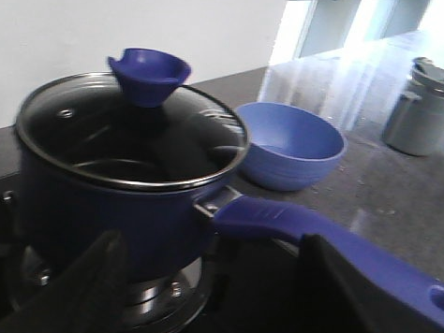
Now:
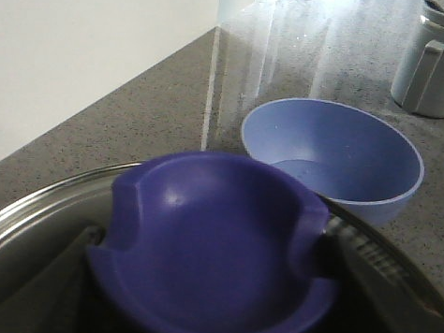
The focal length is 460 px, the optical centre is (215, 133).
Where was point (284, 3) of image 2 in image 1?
[333, 61]
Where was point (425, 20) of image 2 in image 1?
[411, 78]
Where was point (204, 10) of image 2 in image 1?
[258, 51]
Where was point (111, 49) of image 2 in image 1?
hidden
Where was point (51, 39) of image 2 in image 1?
[139, 41]
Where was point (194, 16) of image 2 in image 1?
[248, 53]
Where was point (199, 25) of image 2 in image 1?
[253, 61]
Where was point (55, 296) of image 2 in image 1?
on the gripper
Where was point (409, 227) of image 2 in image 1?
[338, 202]
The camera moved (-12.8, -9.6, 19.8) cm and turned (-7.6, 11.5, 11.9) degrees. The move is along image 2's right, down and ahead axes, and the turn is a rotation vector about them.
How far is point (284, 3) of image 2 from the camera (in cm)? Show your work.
In image 1: (333, 61)
Lens distortion: small
Corrected for the turn = (333, 61) rotated by (7.6, -11.5, -11.9) degrees = (217, -14)
Parallax in x = 217 - 284 = -67 px
Pixels from centre = 217 - 215 = 2 px
Depth = (focal length * move right - pixels from centre * move ahead) / parallax = (460 * (-12.8) - 2 * 19.8) / (-67) = (-5888 - 39.6) / (-67) = -5927.6 / (-67) = 88.5 cm
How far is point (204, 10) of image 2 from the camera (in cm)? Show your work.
In image 1: (258, 51)
Lens distortion: small
Corrected for the turn = (258, 51) rotated by (7.6, -11.5, -11.9) degrees = (141, -12)
Parallax in x = 141 - 204 = -63 px
Pixels from centre = 141 - 215 = -74 px
Depth = (focal length * move right - pixels from centre * move ahead) / parallax = (460 * (-12.8) - (-74) * 19.8) / (-63) = (-5888 - (-1465.2)) / (-63) = -4422.8 / (-63) = 70.2 cm
